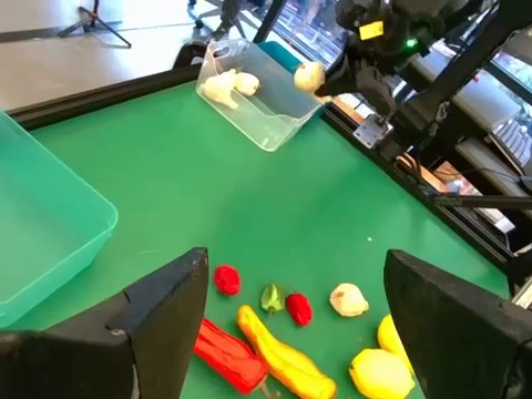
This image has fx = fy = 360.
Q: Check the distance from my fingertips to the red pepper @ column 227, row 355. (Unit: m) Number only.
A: 0.247
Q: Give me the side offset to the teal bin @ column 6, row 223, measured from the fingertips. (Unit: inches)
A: 9.5 to the left
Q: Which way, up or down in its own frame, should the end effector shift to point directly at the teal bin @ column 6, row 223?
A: down
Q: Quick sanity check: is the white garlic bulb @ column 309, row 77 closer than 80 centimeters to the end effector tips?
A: Yes
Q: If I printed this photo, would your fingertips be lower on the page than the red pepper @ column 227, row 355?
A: No
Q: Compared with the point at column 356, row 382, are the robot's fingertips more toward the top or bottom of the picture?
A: Top
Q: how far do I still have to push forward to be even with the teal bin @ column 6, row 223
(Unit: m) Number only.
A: 0.204
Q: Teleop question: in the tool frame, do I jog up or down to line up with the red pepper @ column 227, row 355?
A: down
